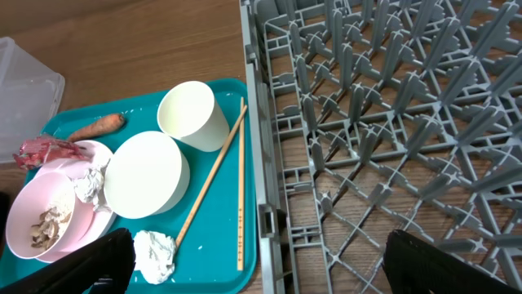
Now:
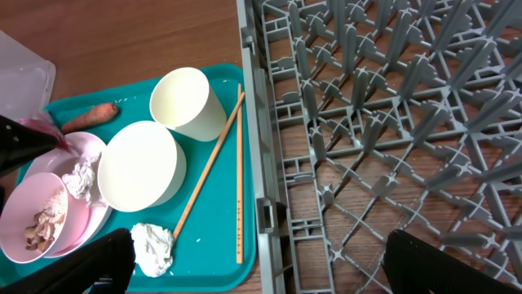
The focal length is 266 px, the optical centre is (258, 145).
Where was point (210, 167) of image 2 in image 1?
[212, 177]
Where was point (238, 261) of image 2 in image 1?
[239, 268]
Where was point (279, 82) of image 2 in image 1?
[280, 96]
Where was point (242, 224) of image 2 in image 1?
[243, 231]
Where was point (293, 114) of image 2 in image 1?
[293, 127]
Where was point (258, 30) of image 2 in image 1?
[261, 47]
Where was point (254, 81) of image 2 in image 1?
[257, 94]
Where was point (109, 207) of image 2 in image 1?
[114, 213]
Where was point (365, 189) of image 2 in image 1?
[362, 198]
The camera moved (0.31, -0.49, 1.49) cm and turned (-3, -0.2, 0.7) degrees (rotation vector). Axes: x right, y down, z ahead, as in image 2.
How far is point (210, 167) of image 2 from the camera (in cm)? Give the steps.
In image 1: (212, 177)
Lens distortion: small
Corrected for the turn = (212, 177) rotated by (3, 0.2, -0.7) degrees = (213, 163)
Shift in y = 163 − 167 = -4 px, too small to triangulate
Depth by eye ≈ 35.5 cm
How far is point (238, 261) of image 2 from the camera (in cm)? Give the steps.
In image 1: (239, 268)
Lens distortion: small
Corrected for the turn = (239, 268) rotated by (3, 0.2, -0.7) degrees = (242, 252)
Shift in y = 252 − 261 = -9 px, too small to triangulate
Depth by eye ≈ 30.8 cm
